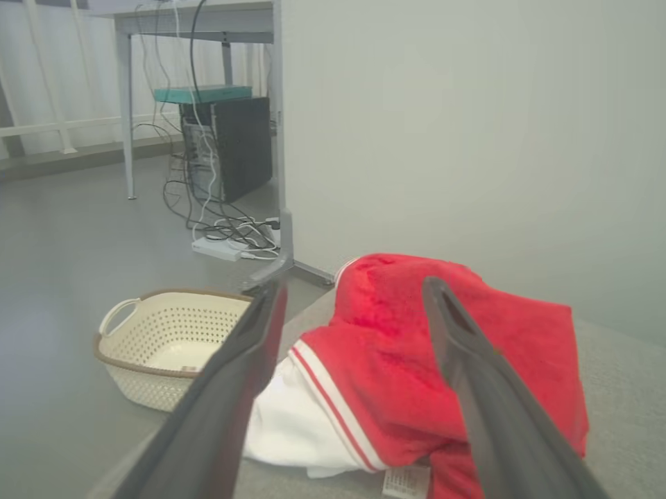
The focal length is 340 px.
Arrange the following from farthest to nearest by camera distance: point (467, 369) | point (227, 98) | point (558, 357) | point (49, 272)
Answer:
point (227, 98) → point (49, 272) → point (558, 357) → point (467, 369)

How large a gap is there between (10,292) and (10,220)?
0.48 metres

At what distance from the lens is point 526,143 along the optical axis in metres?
0.57

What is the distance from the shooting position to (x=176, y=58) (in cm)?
149.6

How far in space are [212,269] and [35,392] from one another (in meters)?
0.48

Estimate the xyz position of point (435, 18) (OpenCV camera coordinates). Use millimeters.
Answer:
(176, -402, 569)

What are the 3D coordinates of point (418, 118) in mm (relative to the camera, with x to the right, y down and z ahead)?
(167, -257, 655)

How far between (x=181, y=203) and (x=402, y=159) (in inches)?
39.29

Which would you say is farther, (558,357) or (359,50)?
(359,50)

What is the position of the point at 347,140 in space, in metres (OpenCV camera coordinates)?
(0.032, -0.245, 0.767)

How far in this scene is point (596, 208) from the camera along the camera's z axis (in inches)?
21.41

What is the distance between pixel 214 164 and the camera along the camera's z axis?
1275 mm

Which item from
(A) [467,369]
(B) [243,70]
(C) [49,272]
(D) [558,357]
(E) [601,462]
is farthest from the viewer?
(B) [243,70]

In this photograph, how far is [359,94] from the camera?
2.314ft

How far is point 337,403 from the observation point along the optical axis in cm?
22.5

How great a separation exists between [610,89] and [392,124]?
37.0 centimetres

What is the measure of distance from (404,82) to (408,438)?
629mm

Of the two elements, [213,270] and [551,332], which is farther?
[213,270]

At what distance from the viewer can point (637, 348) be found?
0.33 meters

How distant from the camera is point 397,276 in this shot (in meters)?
0.26

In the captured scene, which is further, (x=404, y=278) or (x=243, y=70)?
(x=243, y=70)

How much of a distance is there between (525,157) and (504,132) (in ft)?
0.19

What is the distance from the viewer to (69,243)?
1089mm
